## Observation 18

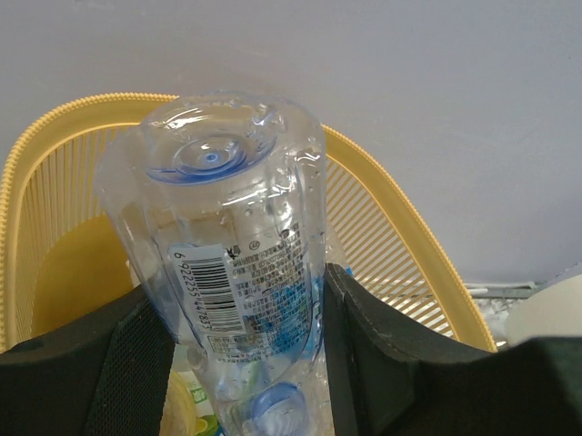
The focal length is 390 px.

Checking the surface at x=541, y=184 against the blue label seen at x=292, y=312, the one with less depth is the blue label seen at x=292, y=312.
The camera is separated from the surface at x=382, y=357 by 7.1 cm.
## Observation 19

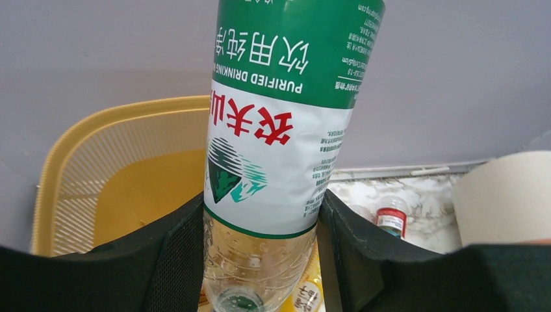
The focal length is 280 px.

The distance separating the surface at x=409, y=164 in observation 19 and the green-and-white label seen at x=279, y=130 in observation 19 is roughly 74.3 cm.
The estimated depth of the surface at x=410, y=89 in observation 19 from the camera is 46.8 cm.
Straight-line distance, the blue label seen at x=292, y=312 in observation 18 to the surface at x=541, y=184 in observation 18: 56.9 cm.
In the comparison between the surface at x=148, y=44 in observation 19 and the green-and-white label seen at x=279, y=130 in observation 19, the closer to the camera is the green-and-white label seen at x=279, y=130 in observation 19.
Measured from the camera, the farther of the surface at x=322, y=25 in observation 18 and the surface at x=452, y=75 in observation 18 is the surface at x=452, y=75 in observation 18.
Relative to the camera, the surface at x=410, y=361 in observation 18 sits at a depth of 5.9 cm.
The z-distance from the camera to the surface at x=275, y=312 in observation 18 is 9.6 cm.
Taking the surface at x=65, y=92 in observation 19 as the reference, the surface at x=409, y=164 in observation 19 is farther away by 38.1 cm.
